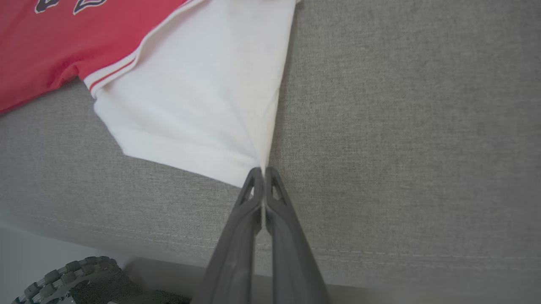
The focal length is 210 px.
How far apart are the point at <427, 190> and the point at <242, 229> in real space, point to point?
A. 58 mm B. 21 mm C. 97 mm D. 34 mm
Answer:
C
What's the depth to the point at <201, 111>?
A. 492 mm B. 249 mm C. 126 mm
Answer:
C
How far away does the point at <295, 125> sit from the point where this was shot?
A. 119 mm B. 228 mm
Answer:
A
